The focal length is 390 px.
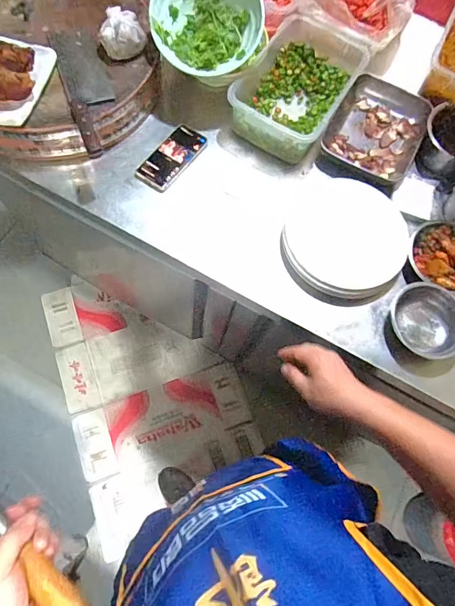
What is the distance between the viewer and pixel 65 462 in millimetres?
1312

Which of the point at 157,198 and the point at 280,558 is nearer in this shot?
the point at 280,558

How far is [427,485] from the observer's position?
45.4cm

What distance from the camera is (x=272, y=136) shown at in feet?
2.689

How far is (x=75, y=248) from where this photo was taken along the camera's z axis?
1433 millimetres

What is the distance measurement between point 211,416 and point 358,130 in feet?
3.263

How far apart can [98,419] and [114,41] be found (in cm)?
110.9

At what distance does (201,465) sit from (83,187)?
0.956 m

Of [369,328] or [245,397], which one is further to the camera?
[245,397]

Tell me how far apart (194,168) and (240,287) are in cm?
26.9

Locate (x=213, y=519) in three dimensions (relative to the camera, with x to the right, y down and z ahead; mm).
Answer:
(-15, 229, 416)

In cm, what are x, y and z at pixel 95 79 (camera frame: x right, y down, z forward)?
(-26.2, -44.6, 78.4)

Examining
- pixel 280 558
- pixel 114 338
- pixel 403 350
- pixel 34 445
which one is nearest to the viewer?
pixel 280 558

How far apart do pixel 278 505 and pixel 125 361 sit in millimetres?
1121

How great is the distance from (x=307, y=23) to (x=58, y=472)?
1.447 m

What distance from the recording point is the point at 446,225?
0.784 m

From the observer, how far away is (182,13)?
2.645 feet

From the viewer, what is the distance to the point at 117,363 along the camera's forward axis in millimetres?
1440

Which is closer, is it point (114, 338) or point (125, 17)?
point (125, 17)

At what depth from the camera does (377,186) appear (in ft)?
2.743

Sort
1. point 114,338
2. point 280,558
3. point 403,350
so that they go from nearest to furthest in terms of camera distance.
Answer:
point 280,558
point 403,350
point 114,338

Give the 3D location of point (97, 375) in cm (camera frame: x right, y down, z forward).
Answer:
(-46.6, 26.1, 140.9)

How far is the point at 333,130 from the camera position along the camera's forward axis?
2.902 ft
